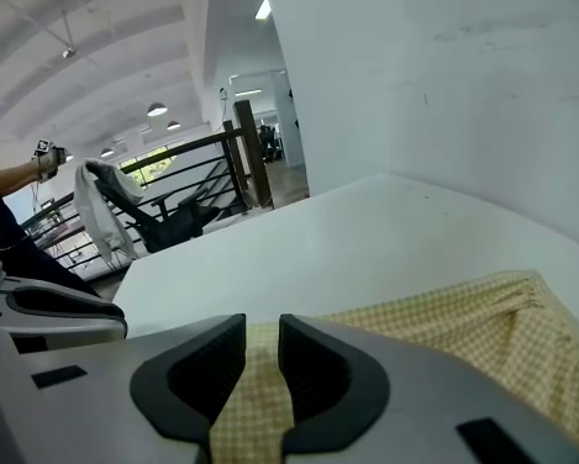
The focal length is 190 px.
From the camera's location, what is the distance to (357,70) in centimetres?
36.8

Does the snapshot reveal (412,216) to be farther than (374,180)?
No

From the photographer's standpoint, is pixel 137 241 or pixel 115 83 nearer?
pixel 137 241

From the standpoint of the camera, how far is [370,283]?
210 mm

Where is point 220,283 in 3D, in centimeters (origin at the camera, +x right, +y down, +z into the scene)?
(-9.7, 7.4, 24.8)

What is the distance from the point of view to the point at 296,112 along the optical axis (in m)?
0.693

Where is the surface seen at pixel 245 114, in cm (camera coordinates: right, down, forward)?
(-42.8, -121.0, 165.4)

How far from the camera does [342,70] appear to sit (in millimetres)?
403

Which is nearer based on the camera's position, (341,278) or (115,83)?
(341,278)

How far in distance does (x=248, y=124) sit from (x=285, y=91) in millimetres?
2968

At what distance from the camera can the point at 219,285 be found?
0.798 feet

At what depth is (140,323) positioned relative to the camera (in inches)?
7.53

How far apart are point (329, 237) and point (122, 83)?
17.114ft

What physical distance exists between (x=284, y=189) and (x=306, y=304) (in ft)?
9.972

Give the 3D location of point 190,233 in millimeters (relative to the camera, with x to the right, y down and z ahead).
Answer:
(-729, 17, 1251)

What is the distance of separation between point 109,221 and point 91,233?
0.488ft

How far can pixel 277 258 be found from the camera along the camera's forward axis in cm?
27.6

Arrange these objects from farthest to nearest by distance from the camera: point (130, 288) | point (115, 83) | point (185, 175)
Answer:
point (115, 83), point (185, 175), point (130, 288)

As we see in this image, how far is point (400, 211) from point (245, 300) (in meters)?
0.293

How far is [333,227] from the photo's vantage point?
31.6cm

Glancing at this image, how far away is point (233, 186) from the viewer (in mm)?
2078

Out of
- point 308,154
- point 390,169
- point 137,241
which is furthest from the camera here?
point 137,241

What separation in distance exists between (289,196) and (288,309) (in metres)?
2.691
